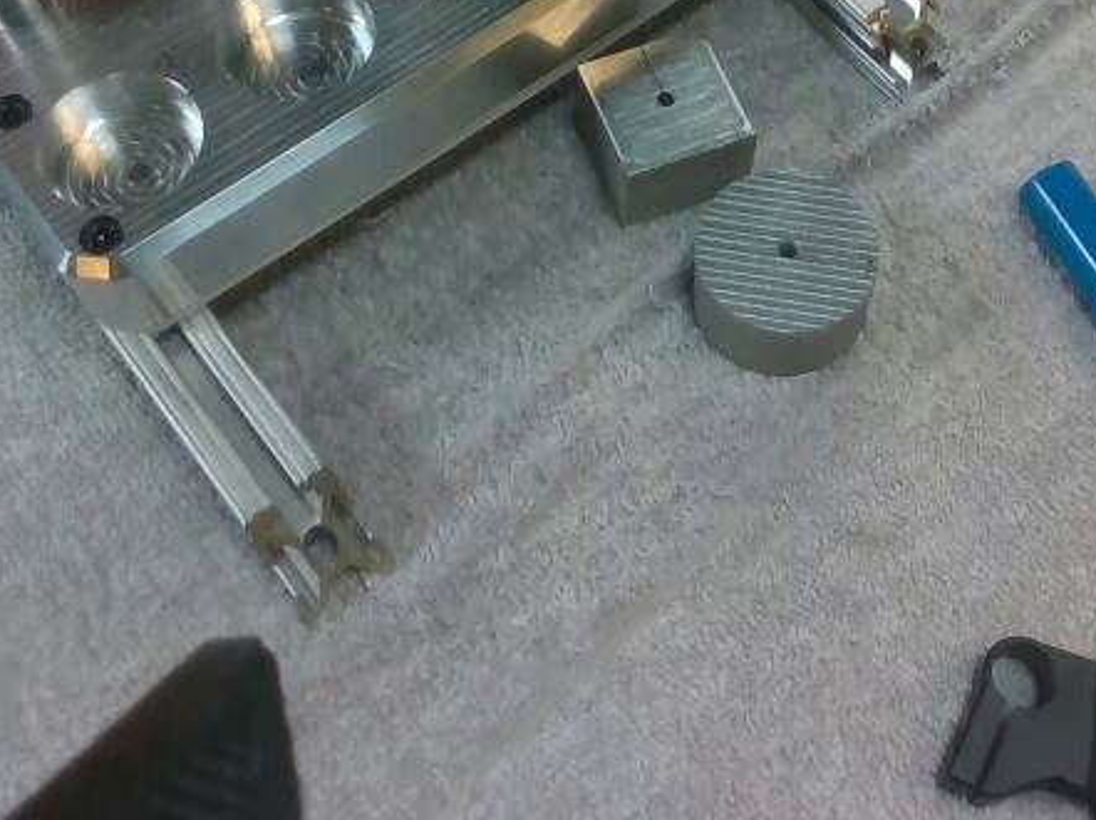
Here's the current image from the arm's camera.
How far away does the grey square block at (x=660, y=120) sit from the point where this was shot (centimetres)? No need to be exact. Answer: 42 cm
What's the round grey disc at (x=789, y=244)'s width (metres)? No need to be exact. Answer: 0.05 m
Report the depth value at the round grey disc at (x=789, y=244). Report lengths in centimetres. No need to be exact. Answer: 40 cm
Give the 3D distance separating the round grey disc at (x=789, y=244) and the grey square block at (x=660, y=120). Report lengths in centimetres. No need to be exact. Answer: 5 cm
